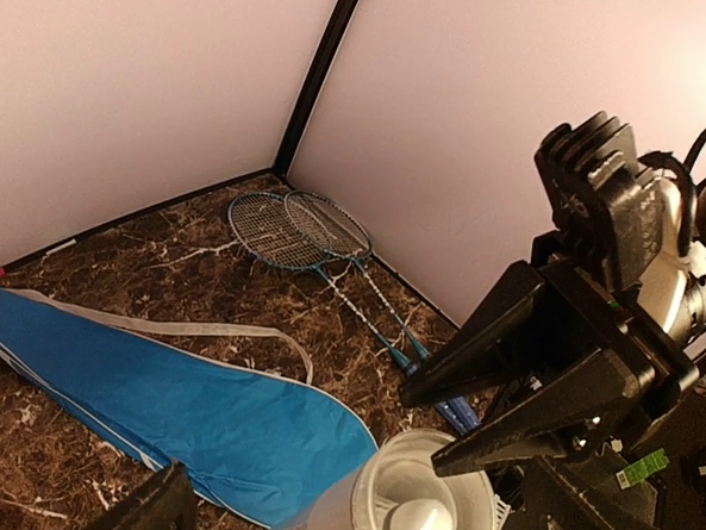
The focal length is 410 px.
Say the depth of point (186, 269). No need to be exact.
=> 0.66 m
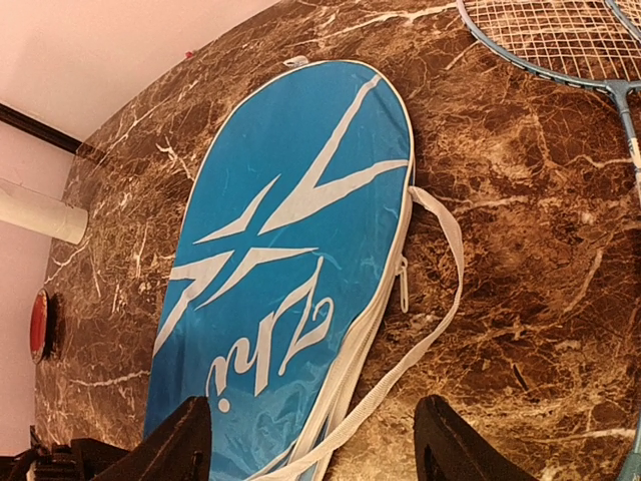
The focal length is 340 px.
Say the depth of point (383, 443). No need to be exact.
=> 0.18 m
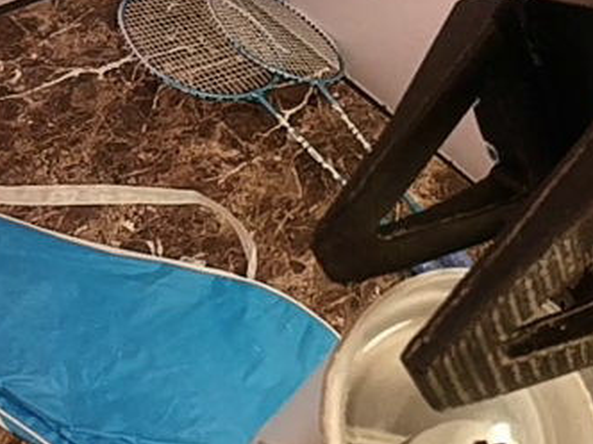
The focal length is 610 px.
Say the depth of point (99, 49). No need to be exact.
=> 0.69 m
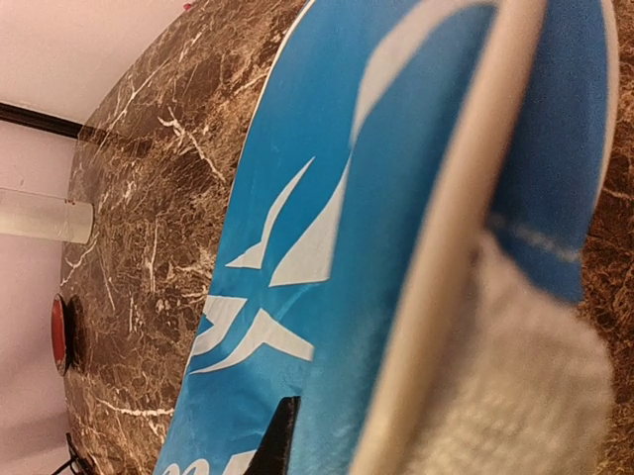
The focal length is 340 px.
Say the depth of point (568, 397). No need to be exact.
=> 0.10 m
